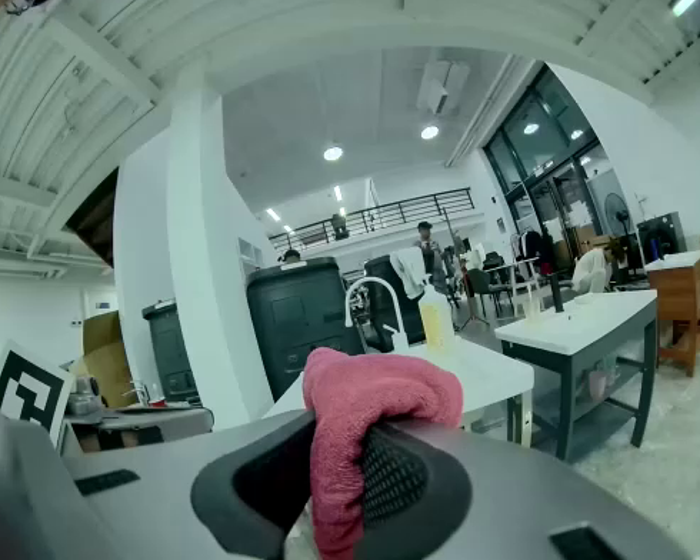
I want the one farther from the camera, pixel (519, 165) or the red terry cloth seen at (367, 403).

Pixel (519, 165)

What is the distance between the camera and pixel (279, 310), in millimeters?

1085 mm

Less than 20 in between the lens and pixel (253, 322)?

No

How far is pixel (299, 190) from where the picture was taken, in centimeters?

629.1 cm

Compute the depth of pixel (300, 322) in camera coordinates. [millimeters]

1101 mm

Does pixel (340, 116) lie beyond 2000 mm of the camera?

Yes

